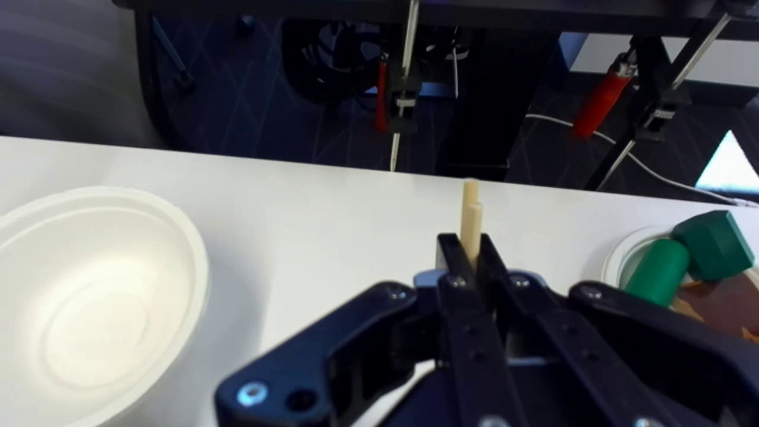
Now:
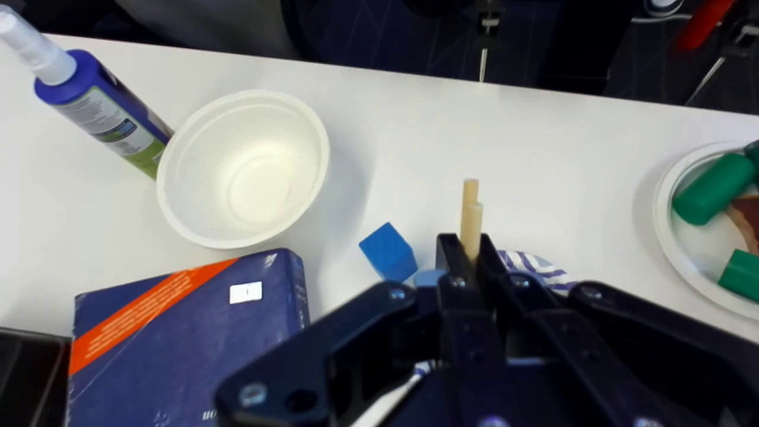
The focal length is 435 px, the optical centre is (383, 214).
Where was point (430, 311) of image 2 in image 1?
on the gripper
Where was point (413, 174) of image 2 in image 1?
[323, 287]
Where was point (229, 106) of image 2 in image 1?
[48, 212]
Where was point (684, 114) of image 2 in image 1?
[602, 199]
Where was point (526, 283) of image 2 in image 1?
on the gripper
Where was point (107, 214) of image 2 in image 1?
out of view
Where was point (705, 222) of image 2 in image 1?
hidden
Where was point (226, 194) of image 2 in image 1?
[38, 342]
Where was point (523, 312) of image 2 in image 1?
on the gripper
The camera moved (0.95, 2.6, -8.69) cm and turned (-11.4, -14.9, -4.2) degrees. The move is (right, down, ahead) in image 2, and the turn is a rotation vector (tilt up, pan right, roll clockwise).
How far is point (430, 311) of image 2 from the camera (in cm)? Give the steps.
Match in image 1: it moves with the camera, so can't triangulate
Depth by eye ≈ 12.2 cm
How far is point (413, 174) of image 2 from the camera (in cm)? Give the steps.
Match in image 1: (323, 287)
Lens distortion: small
Corrected for the turn = (323, 287) rotated by (11.4, 14.9, 4.2) degrees = (435, 199)
Shift in y = 199 - 174 = 25 px
Pixels from centre = 199 - 214 = -15 px
Depth = (focal length * move down - pixels from centre * move ahead) / shift = (435 * 2.6 - (-15) * (-8.69)) / 25 = (1131 - 130.35) / 25 = 1000.65 / 25 = 40.0 cm
